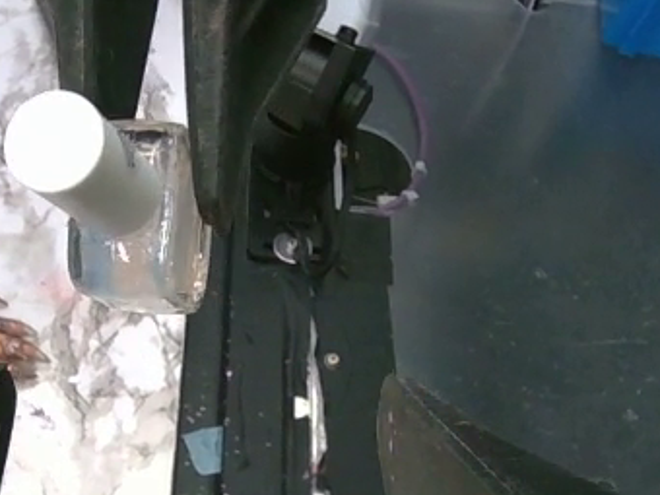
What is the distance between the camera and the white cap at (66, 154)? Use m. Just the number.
0.109
